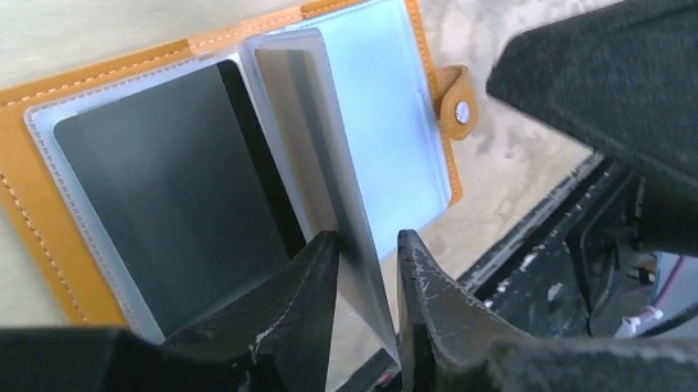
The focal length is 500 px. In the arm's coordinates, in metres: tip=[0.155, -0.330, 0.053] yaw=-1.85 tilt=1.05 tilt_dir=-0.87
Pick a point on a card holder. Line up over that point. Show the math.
Card holder: pixel (17, 169)
Spot straight below the gripper: (364, 241)
Offset right in the picture: about -0.079 m
Offset up in the picture: about 0.023 m
Picture right, in the arm's axes = (cos(yaw), sin(yaw)) = (cos(-1.85), sin(-1.85)) = (-0.276, -0.961)
Picture up, in the arm's axes = (-sin(yaw), cos(yaw)) = (0.961, -0.276)
Move = offset right * picture right + offset up * picture up = -0.079 * (-0.276, -0.961) + 0.023 * (0.961, -0.276) = (0.044, 0.070) m
New position = tip + move = (0.155, -0.330) + (0.044, 0.070) = (0.199, -0.260) m
Length of the move = sqrt(0.044^2 + 0.070^2) = 0.083 m
Lined up before moving (within 0.02 m)? 0.083 >= 0.02, so no
